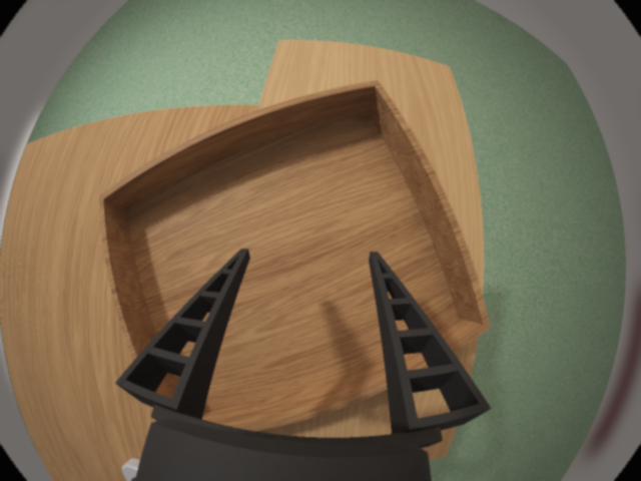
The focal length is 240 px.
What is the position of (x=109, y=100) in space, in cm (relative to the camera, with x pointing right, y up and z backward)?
(-194.9, 129.2, -127.3)

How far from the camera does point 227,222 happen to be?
7.76 inches

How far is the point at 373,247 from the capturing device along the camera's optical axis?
19.8 cm

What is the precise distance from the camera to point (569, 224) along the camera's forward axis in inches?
48.88

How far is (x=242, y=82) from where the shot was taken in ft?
4.22

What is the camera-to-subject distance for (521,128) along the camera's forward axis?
1.34 meters

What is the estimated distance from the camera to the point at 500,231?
47.13 inches

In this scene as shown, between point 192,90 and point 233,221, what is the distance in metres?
1.72

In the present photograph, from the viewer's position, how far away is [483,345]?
109.6 cm

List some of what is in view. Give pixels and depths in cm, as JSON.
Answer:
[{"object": "tray", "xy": [302, 247], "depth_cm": 19.6}]

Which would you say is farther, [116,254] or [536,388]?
[536,388]

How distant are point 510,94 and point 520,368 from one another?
233.3 cm

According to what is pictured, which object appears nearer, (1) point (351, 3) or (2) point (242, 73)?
(2) point (242, 73)

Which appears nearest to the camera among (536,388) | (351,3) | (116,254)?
(116,254)

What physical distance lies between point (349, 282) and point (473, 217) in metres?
0.15

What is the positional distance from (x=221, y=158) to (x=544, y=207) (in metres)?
2.13

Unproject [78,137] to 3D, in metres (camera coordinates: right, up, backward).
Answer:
(-0.397, 0.168, -0.212)

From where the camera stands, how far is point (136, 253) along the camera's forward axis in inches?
7.47
